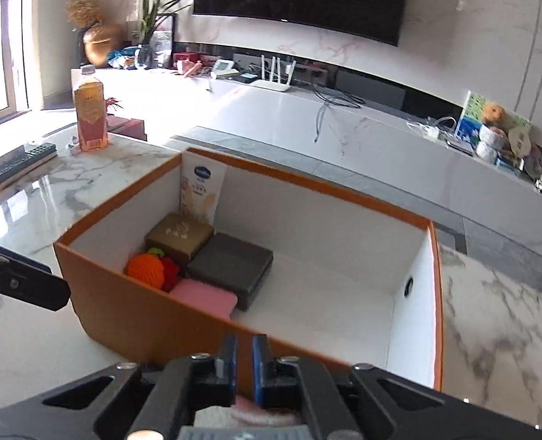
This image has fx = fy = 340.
**Question:** What margin of depth does pixel (x=375, y=22) have over pixel (x=438, y=430)? Round it. Don't use digits.
**Answer:** one hundred thirty-nine centimetres

**Question:** What is the Euclidean distance between pixel (x=144, y=0) and pixel (x=438, y=430)? Round it. Don't use digits.
**Answer:** two hundred forty-one centimetres

**Question:** Estimate the depth separation of pixel (x=482, y=385) relative to pixel (x=429, y=349). Round it. Don't use digits.
**Answer:** nine centimetres

